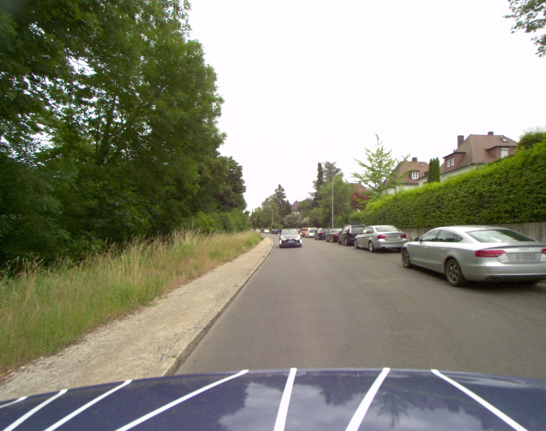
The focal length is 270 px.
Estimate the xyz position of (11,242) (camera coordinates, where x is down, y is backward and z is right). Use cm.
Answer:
(91, -953, -836)

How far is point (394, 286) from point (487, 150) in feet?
120

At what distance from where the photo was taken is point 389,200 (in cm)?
2096

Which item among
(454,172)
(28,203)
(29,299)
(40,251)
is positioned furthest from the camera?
(454,172)

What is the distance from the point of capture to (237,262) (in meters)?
12.2

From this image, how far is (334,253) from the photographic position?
15573 mm

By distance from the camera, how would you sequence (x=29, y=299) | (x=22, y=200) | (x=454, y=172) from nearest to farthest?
(x=29, y=299), (x=22, y=200), (x=454, y=172)

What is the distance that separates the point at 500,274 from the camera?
4.91 meters

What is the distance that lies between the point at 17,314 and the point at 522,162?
13139mm

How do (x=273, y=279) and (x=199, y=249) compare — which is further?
(x=199, y=249)

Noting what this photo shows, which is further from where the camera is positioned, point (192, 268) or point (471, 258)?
point (192, 268)

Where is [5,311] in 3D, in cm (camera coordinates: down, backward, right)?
(123, -370, -336)

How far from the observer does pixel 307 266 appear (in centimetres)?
1084

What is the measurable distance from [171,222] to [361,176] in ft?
84.4

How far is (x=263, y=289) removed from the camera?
7142 mm

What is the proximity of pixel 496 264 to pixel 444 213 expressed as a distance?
8.78 metres

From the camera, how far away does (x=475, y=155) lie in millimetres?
32040

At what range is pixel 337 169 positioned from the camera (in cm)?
6470

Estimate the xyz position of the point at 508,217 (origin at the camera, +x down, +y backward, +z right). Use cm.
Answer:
(6, -956, 877)

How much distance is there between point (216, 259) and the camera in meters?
11.0

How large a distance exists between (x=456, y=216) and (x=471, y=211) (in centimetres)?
109

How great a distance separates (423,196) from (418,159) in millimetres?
40878
